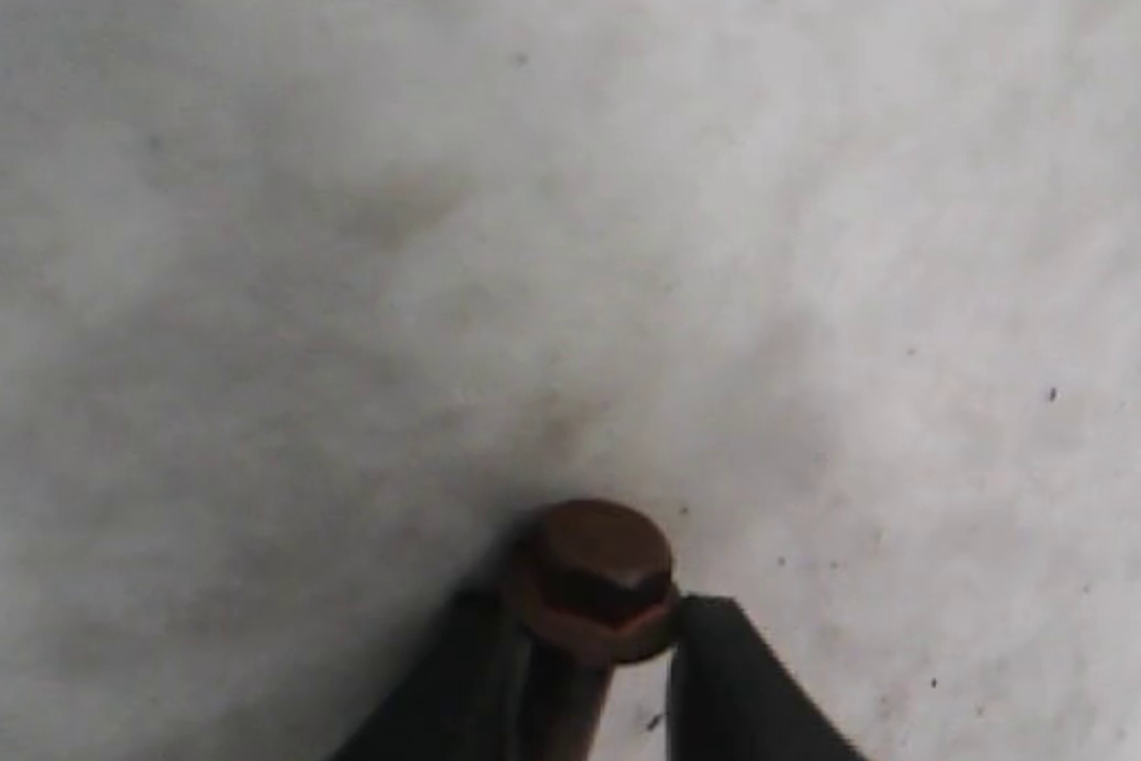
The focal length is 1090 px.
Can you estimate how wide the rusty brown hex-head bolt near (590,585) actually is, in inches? The rusty brown hex-head bolt near (590,585): about 0.7 inches.
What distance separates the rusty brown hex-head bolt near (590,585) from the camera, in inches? About 4.0 inches from the camera.
